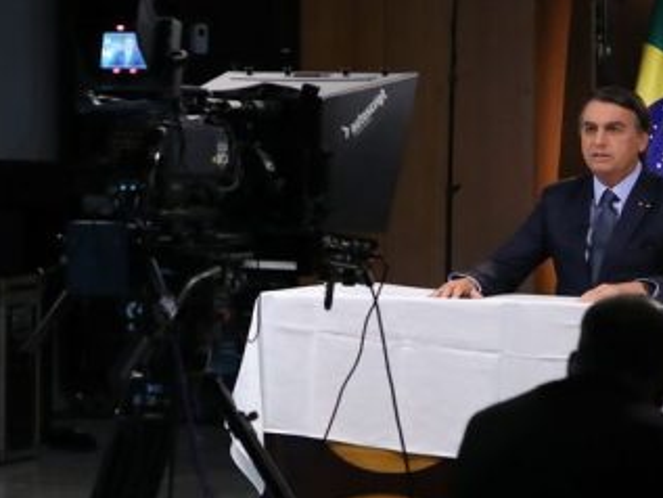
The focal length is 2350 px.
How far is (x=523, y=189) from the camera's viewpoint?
29.9ft

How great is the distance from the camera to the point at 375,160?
4928mm

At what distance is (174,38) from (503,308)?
167cm

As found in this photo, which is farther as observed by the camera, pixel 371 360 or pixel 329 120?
pixel 371 360

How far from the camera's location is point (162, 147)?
4.53 metres

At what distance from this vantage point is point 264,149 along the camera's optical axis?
475 cm

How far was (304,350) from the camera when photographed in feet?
20.2

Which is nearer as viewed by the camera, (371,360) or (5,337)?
(371,360)

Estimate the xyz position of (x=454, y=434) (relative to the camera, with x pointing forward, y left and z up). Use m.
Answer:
(5.98, -0.32, -0.47)

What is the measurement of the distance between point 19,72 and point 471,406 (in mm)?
6002

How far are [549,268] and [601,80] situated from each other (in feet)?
4.03

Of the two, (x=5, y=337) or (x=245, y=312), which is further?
(x=5, y=337)

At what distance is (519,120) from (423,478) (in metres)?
3.16

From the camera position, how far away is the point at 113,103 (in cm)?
448

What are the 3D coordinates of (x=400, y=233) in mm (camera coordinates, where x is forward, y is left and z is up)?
(9170, -270, 61)

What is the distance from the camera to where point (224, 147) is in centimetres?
465

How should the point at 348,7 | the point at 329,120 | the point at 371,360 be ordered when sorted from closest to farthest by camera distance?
the point at 329,120
the point at 371,360
the point at 348,7

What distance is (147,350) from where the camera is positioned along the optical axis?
454 cm

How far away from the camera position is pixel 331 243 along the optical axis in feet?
15.5

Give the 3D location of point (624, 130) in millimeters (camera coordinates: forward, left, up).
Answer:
(6293, -784, 316)

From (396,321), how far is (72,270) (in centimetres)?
168

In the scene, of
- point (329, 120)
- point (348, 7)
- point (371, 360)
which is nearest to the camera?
point (329, 120)

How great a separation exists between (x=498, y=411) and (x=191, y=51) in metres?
1.18
